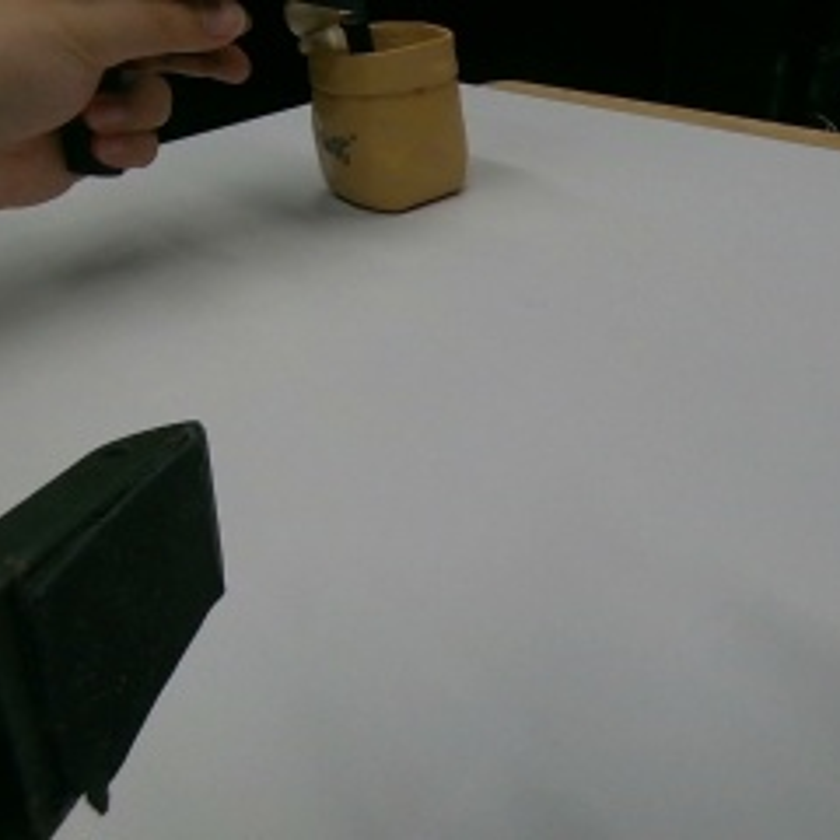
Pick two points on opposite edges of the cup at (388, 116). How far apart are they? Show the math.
True span ≈ 7.4 cm
Opposite edges: (313, 125), (459, 108)
Apparent span = √((459 - 313)² + (125 - 108)²) = 147 px
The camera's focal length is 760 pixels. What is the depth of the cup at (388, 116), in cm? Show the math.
Distance from the camera = focal length × true span / apparent span = 760 × 7.4 / 147 = 38.3 cm
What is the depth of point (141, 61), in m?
0.324
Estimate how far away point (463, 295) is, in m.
0.305
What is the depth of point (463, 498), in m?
0.206
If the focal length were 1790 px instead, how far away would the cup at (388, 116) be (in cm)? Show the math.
Distance from the camera = focal length × true span / apparent span = 1790 × 7.4 / 147 = 90.1 cm
